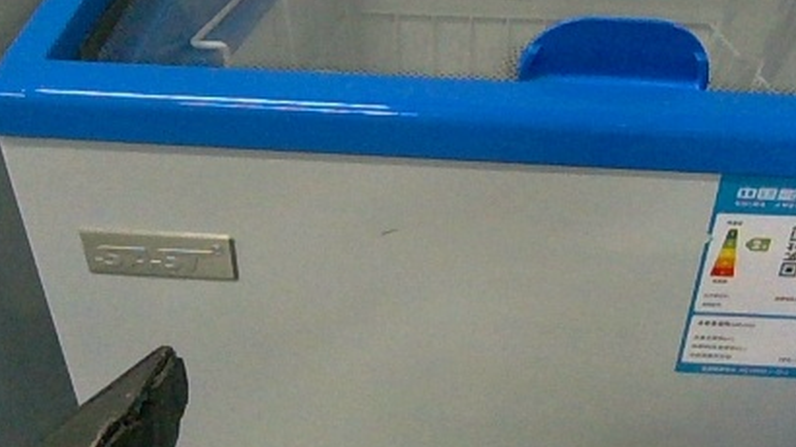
Find: distance between gripper tips and the fridge at (387, 100). In cm, please. 21.6
